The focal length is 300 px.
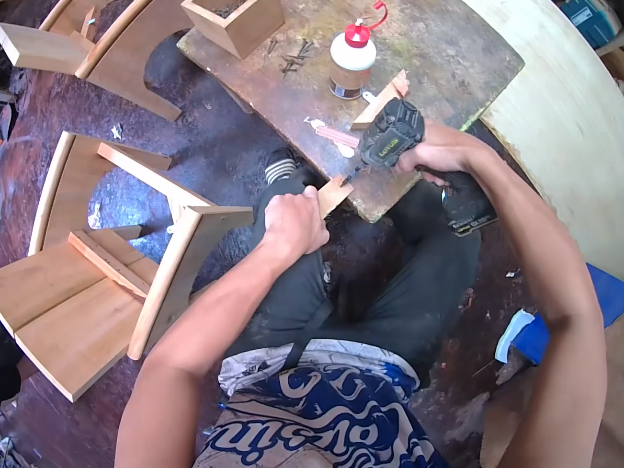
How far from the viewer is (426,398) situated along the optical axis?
44.42 inches

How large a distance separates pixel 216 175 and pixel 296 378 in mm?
889

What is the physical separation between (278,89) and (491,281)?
43.73 inches

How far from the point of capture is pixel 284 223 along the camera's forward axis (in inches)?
15.89

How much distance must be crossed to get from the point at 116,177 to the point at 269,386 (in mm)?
1210

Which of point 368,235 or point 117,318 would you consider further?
point 368,235

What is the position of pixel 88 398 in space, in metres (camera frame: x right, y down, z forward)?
(-1.443, 1.069, 1.280)

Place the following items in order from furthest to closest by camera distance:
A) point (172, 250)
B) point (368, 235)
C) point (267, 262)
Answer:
point (368, 235) → point (172, 250) → point (267, 262)

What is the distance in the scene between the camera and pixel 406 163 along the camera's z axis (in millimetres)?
356

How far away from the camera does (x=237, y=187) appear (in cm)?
108.3

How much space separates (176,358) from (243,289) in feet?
0.392

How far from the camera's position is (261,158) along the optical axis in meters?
1.063

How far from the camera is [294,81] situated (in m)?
0.526

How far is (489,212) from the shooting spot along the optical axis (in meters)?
0.366

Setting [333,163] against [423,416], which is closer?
[333,163]

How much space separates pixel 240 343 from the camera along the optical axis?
500mm

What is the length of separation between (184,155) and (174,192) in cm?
49.3

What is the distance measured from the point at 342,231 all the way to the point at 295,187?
1.766ft

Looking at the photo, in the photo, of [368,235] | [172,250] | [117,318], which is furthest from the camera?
[368,235]

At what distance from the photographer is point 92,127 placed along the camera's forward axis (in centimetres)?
112.2

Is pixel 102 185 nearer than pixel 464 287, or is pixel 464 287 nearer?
pixel 464 287

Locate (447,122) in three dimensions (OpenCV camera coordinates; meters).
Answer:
(0.280, -0.229, 0.528)

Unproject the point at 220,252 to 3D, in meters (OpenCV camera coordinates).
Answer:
(-0.349, 0.068, 1.081)
